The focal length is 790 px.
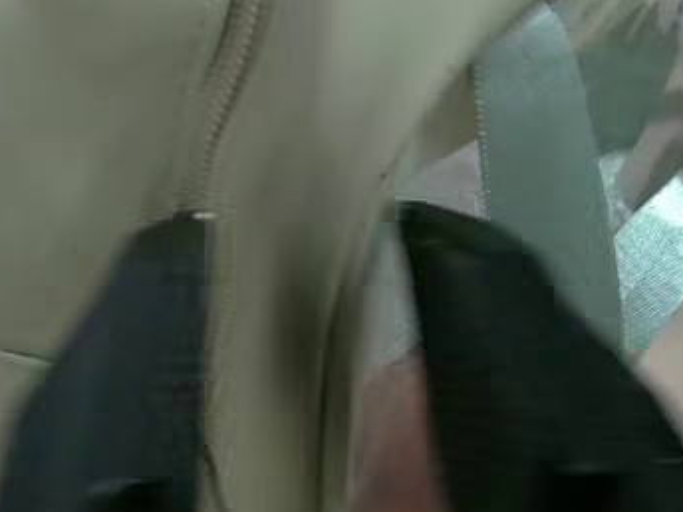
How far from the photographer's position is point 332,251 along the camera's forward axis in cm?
10.2

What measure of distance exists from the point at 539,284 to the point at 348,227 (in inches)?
0.99

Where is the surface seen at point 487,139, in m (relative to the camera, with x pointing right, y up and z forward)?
(0.022, 0.018, 0.123)

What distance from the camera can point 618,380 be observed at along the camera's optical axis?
0.079 meters

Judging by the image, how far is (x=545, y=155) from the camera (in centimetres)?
13.1

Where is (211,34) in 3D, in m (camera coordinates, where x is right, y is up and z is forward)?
(-0.019, 0.033, 0.113)

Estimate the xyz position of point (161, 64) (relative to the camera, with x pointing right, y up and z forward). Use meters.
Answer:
(-0.028, 0.030, 0.117)

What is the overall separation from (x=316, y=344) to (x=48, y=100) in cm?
6.2

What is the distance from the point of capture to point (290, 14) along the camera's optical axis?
11.0 centimetres

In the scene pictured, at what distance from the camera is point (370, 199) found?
98 millimetres

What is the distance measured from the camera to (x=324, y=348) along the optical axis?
4.20 inches

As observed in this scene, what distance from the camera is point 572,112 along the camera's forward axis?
5.15 inches

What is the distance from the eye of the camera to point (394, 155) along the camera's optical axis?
0.099 metres

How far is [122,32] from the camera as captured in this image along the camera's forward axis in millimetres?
117

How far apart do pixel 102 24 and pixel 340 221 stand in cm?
5.2
